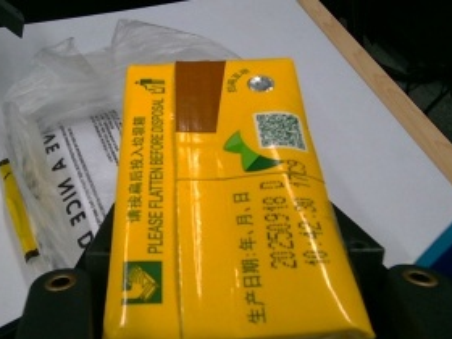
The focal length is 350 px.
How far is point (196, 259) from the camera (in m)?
0.07
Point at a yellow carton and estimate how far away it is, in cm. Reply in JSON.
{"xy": [234, 309], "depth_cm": 6.5}
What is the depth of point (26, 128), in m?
0.30
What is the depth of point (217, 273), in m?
0.07
